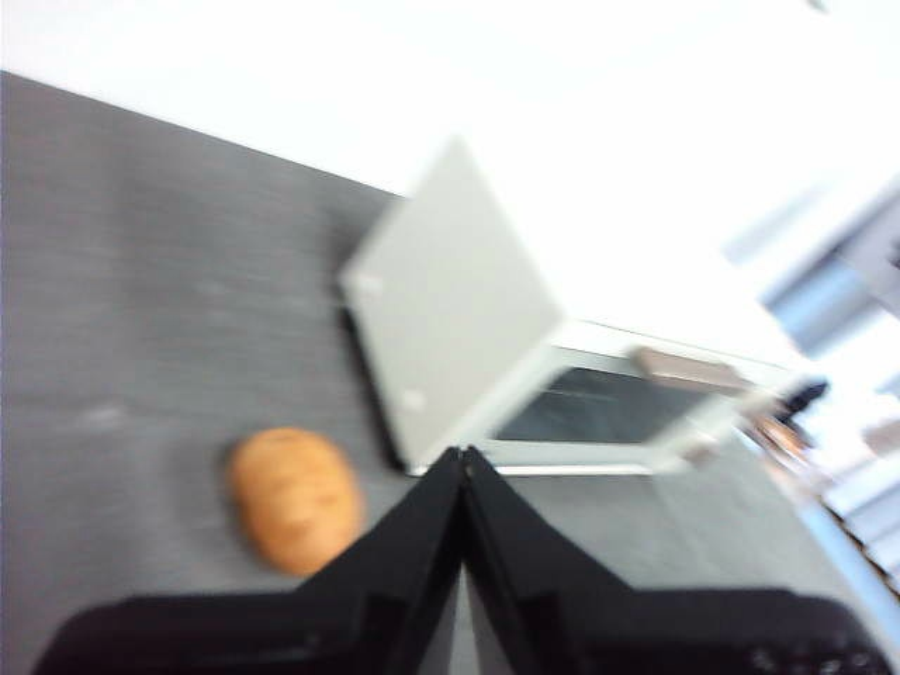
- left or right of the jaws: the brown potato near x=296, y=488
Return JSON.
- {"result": "left"}
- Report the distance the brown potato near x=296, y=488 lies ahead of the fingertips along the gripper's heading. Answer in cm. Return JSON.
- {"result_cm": 20.6}
